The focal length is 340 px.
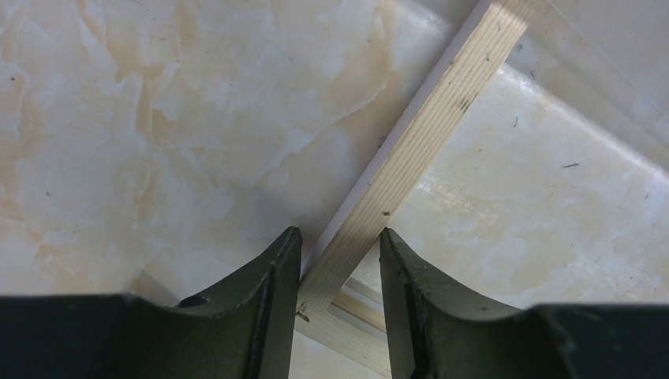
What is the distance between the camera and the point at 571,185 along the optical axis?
15.0cm

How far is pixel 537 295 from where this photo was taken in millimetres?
164

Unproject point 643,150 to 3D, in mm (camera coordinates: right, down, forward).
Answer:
(132, -17, 147)

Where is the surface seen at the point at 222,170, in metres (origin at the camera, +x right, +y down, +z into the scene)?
(-0.050, -0.008, 0.145)

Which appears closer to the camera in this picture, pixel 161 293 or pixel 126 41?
pixel 126 41

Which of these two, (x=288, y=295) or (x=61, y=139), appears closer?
(x=288, y=295)

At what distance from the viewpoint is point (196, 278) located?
6.22 inches

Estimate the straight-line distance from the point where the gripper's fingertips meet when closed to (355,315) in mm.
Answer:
43

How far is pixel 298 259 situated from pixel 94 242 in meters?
0.099

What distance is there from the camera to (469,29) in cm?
12.8

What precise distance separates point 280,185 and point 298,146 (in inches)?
0.75

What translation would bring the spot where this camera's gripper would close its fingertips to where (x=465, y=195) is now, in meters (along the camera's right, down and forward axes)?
(0.055, -0.017, 0.001)

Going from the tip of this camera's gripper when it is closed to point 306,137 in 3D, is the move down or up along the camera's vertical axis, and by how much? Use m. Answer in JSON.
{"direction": "up", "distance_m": 0.041}

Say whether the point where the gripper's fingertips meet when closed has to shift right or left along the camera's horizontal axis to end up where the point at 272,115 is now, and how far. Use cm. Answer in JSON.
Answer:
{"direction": "left", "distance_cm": 2.8}

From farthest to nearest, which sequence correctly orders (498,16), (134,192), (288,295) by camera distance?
(134,192), (498,16), (288,295)

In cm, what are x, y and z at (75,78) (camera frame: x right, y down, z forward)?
(-10.6, -4.4, 13.4)

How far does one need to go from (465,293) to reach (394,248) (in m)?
0.037

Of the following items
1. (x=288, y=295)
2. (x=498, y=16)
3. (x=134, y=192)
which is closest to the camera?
(x=288, y=295)

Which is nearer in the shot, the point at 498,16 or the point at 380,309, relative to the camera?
the point at 498,16

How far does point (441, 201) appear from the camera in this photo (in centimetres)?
15.1

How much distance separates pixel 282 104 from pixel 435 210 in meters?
0.080

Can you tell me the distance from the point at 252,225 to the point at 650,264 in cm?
18.9

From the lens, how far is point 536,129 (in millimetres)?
144

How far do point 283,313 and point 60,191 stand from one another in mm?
123

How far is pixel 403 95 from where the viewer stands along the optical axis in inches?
5.47

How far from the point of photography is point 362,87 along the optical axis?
0.452ft

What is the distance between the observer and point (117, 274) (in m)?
0.157
